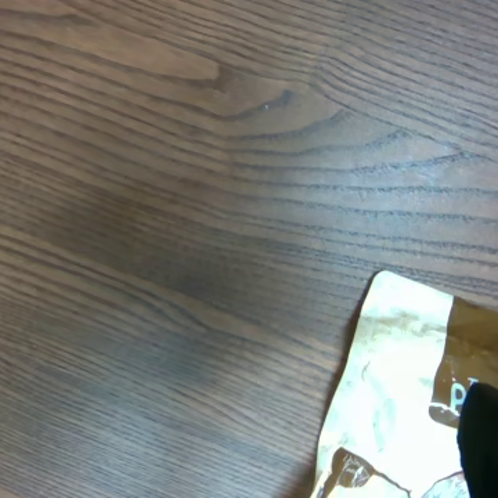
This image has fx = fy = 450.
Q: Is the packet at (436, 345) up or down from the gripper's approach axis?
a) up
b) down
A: b)
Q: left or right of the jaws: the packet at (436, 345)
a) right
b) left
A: a)
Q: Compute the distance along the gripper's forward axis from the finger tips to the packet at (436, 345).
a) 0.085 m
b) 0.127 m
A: b)
